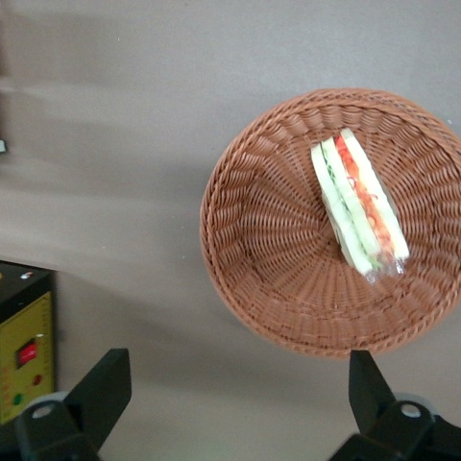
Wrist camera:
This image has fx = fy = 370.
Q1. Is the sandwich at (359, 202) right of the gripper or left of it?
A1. right

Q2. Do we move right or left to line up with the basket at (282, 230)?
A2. right

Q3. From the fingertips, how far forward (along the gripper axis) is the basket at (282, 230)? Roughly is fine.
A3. 0.27 metres

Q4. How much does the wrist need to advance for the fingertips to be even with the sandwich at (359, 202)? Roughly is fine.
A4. 0.18 metres

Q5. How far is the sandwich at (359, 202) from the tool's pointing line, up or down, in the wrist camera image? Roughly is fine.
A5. 0.05 metres up

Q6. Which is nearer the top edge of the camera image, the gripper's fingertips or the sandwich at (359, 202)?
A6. the sandwich at (359, 202)

